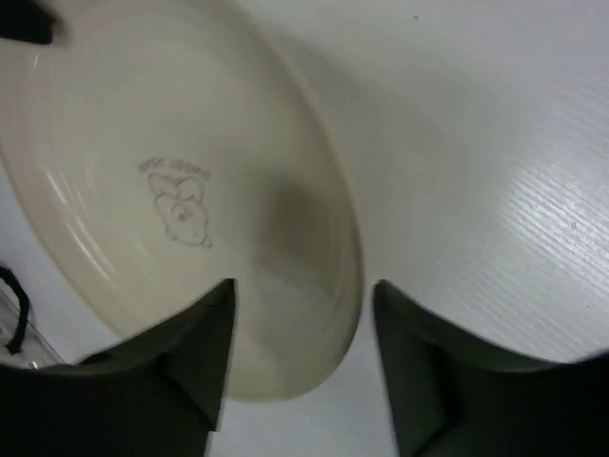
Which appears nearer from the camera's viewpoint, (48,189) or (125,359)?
(125,359)

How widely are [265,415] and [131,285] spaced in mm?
156

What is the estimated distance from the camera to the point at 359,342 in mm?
242

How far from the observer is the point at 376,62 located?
20.9cm

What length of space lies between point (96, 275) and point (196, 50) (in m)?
0.130

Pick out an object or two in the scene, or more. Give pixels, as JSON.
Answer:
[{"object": "plate", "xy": [171, 190]}]

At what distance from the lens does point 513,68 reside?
183 mm

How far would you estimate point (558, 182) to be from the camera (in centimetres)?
18.3

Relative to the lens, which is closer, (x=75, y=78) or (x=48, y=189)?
(x=75, y=78)

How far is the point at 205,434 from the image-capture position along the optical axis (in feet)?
0.335

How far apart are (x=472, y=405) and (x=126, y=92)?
0.164 m

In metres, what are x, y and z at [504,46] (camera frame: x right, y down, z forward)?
(0.095, -0.092, 0.183)

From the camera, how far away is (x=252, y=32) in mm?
237

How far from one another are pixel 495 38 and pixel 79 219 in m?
0.230

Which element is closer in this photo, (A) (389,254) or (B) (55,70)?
(B) (55,70)

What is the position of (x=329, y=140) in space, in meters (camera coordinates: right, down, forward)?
(0.011, -0.056, 0.227)

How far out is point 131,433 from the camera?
0.202ft

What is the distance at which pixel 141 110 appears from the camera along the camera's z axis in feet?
0.509
